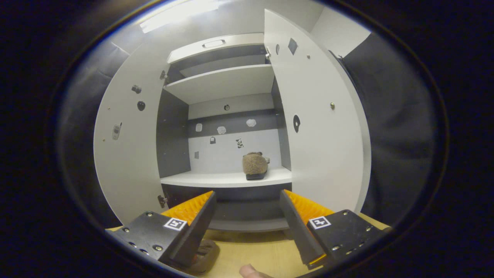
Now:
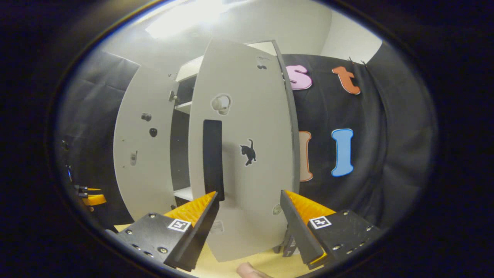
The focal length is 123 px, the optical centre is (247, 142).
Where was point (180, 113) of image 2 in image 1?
[167, 93]
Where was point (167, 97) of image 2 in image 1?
[158, 75]
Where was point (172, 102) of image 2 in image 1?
[162, 80]
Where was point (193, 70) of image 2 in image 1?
[184, 54]
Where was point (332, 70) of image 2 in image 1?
hidden
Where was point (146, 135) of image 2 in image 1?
[133, 107]
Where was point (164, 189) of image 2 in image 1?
[150, 175]
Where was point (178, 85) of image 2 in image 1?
[169, 66]
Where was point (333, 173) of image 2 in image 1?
hidden
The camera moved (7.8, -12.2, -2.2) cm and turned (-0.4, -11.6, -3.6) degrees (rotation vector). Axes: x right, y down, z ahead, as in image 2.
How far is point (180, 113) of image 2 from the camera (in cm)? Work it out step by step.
Match in image 1: (167, 93)
Lens distortion: too large to triangulate
Depth: about 54.6 cm
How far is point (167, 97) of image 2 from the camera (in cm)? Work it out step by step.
Match in image 1: (158, 75)
Lens distortion: too large to triangulate
Depth: about 44.7 cm
